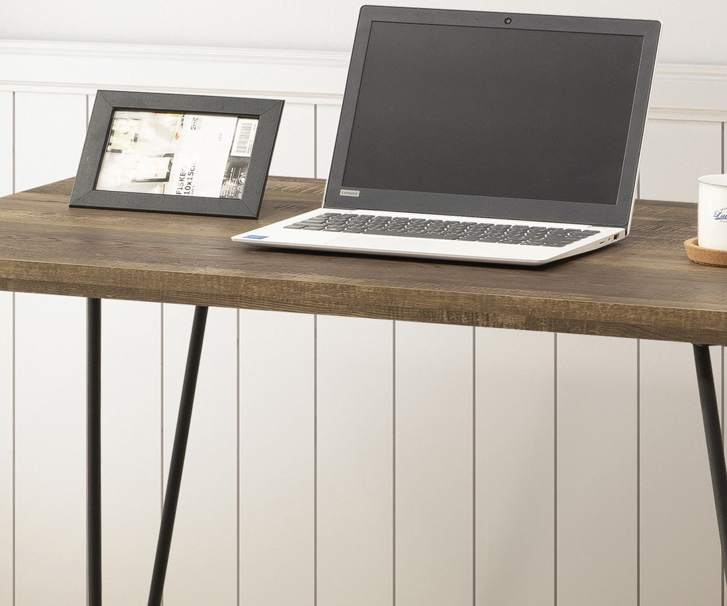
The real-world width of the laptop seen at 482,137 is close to 0.8 ft.
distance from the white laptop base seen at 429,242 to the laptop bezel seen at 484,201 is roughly 0.5 ft
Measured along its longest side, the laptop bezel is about 0.9 ft.
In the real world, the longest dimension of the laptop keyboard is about 0.9 ft.
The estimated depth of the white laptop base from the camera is 4.6 ft.
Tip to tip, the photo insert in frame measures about 0.5 ft.
